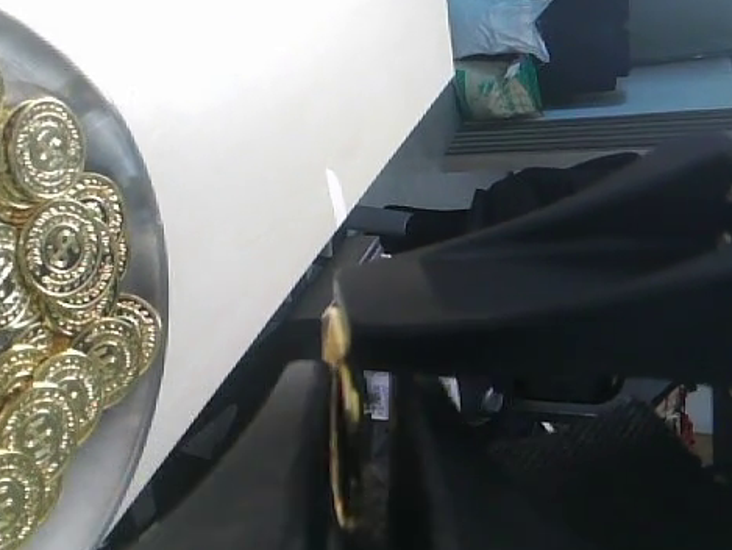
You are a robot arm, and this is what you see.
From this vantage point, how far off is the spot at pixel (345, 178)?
Somewhere near 54.3 cm.
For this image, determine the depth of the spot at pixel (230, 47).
The depth is 39.1 cm.
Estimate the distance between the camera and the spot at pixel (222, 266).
38.8 cm or so.
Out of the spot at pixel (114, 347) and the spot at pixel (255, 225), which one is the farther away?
Farther: the spot at pixel (255, 225)
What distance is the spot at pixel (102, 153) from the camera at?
28.8 cm from the camera.
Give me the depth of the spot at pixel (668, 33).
321.0 cm, roughly.
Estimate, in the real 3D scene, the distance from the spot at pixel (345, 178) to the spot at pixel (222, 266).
Approximately 17.7 cm.
